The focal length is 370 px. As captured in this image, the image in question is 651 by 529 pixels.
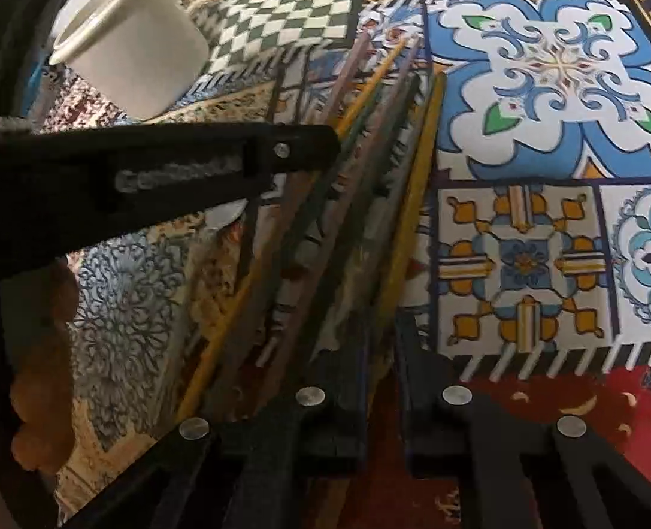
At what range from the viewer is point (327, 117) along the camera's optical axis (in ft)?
0.552

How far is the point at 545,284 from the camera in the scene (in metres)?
0.113

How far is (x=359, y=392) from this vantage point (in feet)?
0.263

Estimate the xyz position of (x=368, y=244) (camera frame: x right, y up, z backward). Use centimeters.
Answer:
(1.7, 0.8, -14.4)

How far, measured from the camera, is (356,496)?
0.118 metres

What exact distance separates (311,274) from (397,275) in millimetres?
35

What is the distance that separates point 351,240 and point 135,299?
0.416ft

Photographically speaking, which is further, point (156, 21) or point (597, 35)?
point (156, 21)

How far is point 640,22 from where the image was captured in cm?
11.7

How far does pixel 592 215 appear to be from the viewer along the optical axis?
0.368 feet

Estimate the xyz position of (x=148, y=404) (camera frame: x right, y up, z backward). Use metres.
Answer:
(-0.092, -0.072, -0.166)

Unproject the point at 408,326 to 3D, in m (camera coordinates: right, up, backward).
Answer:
(0.023, -0.018, -0.103)

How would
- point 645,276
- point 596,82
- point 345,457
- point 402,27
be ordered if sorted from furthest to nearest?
point 402,27
point 596,82
point 645,276
point 345,457

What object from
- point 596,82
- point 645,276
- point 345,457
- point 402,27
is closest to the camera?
point 345,457

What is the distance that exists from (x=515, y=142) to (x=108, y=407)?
0.249 metres

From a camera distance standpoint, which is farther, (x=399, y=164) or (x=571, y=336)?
(x=399, y=164)

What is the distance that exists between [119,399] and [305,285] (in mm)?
132

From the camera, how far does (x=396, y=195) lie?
14.3cm

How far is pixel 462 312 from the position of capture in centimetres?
12.3

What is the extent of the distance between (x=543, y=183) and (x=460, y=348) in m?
0.071

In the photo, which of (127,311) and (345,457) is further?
(127,311)

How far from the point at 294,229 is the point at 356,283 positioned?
0.123 ft

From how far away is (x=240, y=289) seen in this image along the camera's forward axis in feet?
0.520
